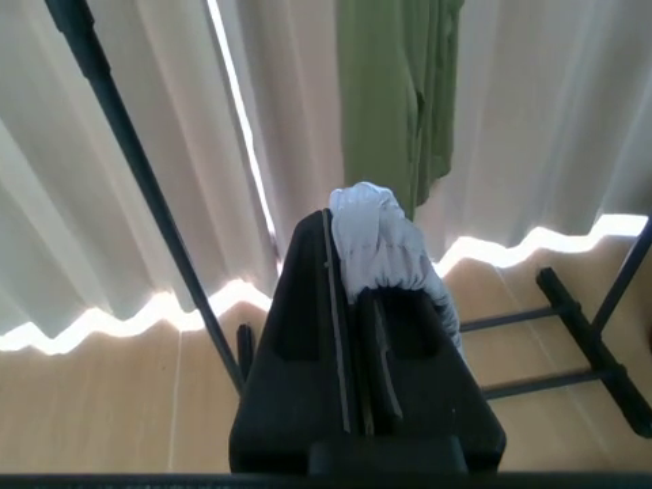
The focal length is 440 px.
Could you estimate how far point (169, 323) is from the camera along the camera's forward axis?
108.0cm

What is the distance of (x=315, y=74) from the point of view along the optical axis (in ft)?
2.319

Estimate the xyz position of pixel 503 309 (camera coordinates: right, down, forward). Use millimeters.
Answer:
(401, 146, 1015)

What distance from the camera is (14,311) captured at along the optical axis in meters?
0.980

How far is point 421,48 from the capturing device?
2.088 ft

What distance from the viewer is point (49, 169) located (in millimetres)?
748

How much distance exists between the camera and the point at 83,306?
1.026 metres

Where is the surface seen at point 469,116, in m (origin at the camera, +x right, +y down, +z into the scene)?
(0.253, -0.228, 0.790)

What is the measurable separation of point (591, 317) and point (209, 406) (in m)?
0.846

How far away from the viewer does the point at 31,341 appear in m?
1.060

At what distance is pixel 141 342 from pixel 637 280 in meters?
1.180

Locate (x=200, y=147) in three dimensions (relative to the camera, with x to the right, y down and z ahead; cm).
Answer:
(-22.3, -17.3, 76.8)

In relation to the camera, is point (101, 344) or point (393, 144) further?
point (101, 344)

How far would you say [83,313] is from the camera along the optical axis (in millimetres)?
1040

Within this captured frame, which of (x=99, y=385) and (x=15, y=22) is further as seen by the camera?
(x=99, y=385)

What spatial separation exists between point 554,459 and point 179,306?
0.847 metres

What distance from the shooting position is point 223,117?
0.718 m

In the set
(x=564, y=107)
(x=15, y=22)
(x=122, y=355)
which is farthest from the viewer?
(x=122, y=355)

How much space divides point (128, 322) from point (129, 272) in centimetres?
16.9

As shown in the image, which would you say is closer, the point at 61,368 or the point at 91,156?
the point at 91,156

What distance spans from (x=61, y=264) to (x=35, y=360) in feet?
1.031

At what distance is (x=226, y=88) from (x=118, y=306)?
23.91 inches

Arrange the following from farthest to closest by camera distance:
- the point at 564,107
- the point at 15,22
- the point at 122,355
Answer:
the point at 122,355
the point at 564,107
the point at 15,22
